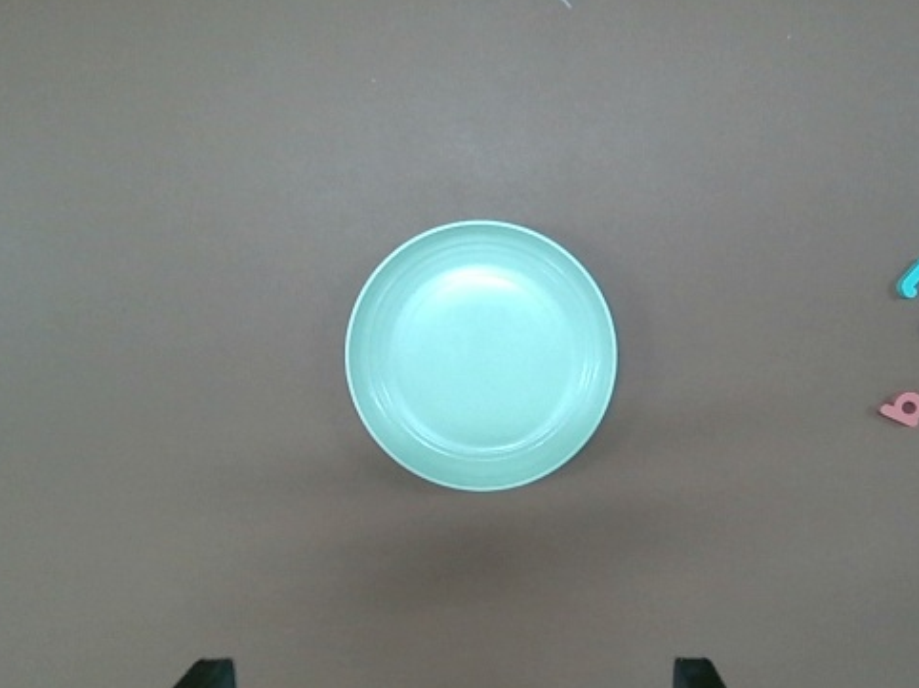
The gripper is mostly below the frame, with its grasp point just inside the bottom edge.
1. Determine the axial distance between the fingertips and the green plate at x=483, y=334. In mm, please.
401 millimeters
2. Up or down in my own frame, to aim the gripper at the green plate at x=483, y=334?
up
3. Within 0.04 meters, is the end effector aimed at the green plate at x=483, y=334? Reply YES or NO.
NO
